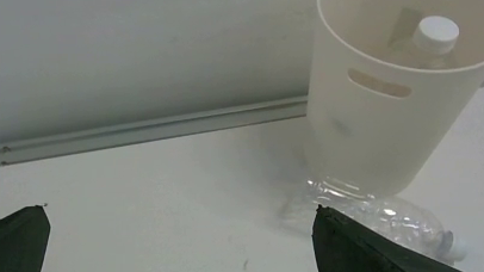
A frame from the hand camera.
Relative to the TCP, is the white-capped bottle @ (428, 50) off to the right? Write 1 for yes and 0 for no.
1
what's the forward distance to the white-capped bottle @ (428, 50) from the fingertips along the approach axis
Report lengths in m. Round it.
0.30 metres.
